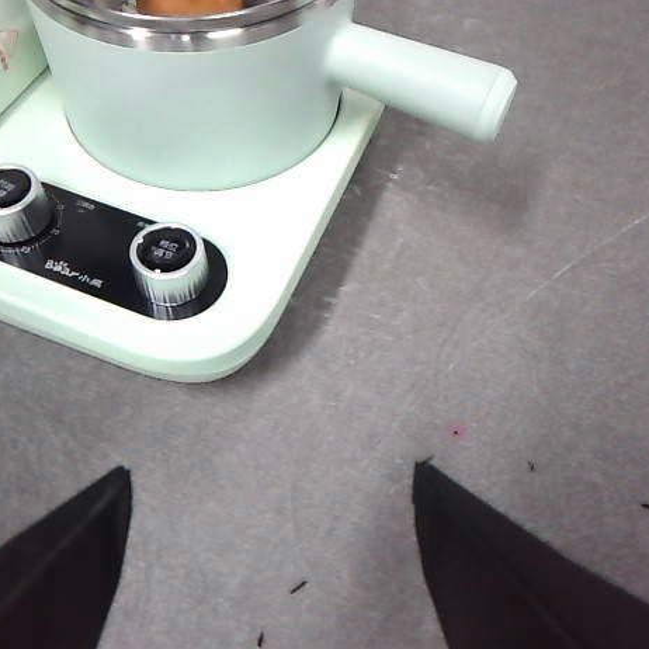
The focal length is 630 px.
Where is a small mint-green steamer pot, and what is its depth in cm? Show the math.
Pixel: (211, 103)
Edges: (61, 94), (512, 94)
Span in the image = 512 - 61 = 451 px
Physical span ~ 20.8 cm
Distance = focal length * physical span / span in the image = 630 * 20.8 / 451 = 29.1 cm
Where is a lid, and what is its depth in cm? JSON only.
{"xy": [111, 20], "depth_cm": 25.2}
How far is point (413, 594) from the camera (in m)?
0.274
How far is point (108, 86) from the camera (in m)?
0.278
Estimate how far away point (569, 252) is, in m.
0.373
